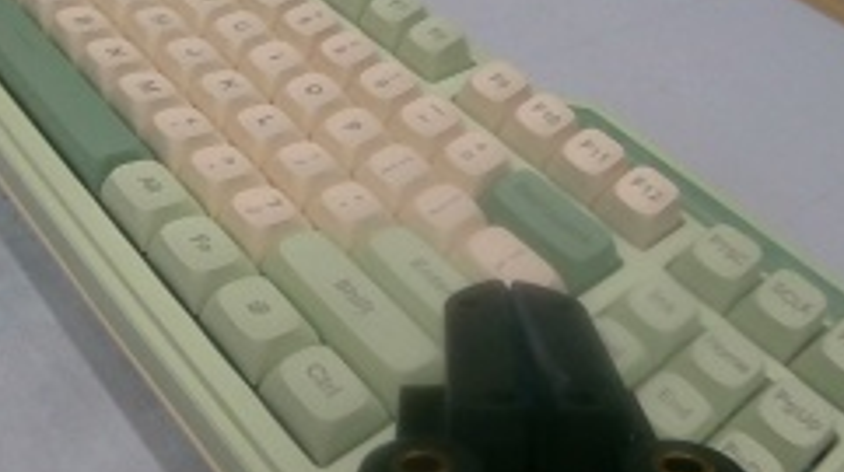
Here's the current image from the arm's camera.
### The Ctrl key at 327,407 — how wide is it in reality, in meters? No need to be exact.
around 0.02 meters

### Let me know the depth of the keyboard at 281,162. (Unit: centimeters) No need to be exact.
around 19 centimeters

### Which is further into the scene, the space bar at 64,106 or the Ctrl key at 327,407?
the space bar

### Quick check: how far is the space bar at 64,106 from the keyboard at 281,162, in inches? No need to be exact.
around 2 inches

